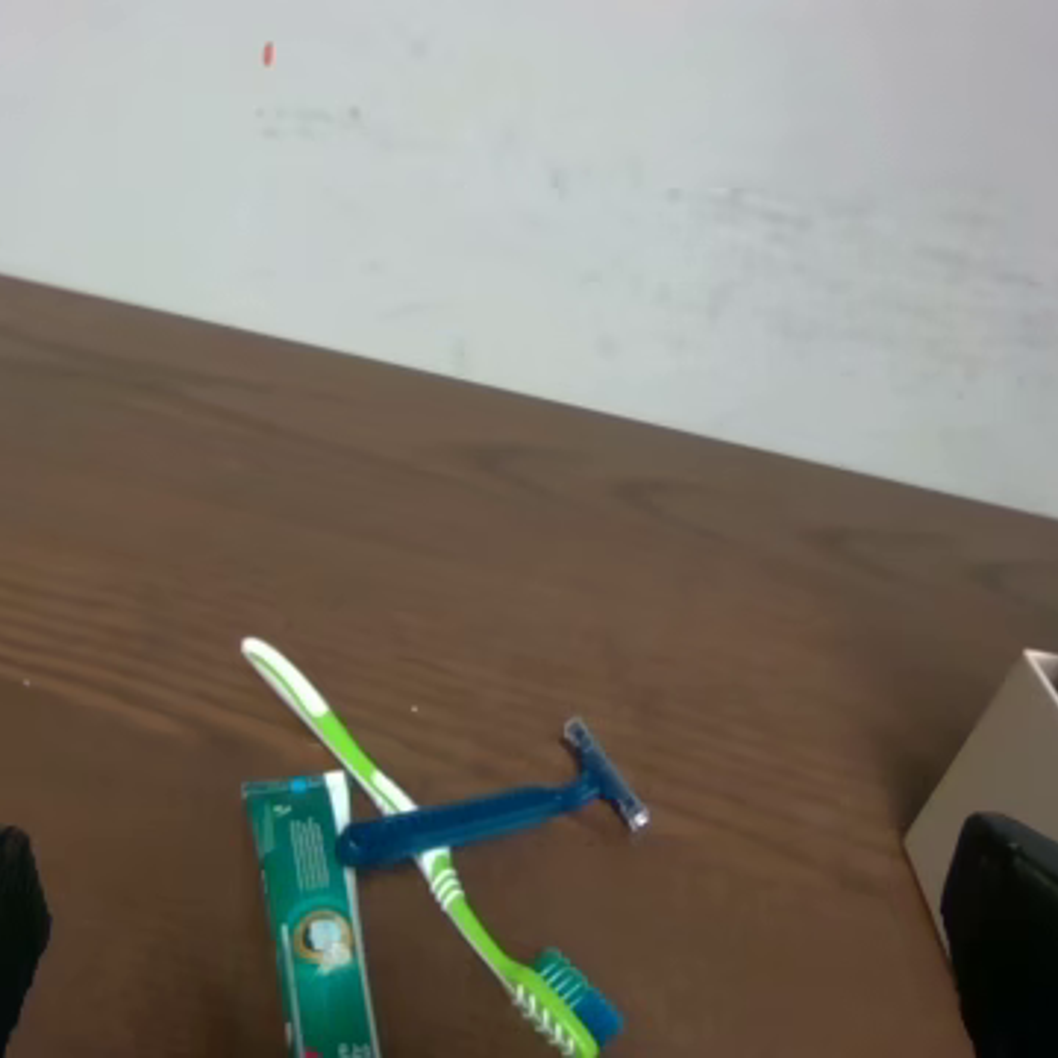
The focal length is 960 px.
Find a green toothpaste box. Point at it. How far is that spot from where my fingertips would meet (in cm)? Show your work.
Where the fingertips would meet: at (463, 869), depth ≈ 9.5 cm
Green toothpaste box: at (298, 809), depth ≈ 29.1 cm
Ahead = object depth - fingertip depth = 29.1 - 9.5 = 19.6 cm
Right of the fingertips ≈ -5.2 cm
Down from the fingertips ≈ 5.1 cm
Distance = √(ahead² + right² + down²) = √(19.6² + (-5.2)² + 5.1²) = 20.9 cm
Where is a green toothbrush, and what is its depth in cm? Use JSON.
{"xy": [545, 985], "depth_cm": 26.0}
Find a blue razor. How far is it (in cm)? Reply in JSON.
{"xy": [389, 839], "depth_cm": 28.5}
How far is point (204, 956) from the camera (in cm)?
25.8
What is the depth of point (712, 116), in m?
0.52
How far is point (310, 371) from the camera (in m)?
0.59
